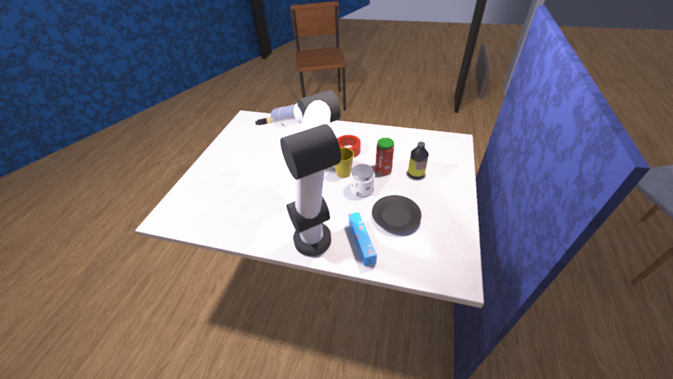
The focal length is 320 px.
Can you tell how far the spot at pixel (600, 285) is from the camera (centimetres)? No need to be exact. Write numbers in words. one hundred seventy-two centimetres
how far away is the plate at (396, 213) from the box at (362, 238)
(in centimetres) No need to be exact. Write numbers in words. nineteen centimetres
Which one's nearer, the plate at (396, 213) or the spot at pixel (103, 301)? the plate at (396, 213)
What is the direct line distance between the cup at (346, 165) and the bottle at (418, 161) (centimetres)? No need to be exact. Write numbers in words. twenty-seven centimetres
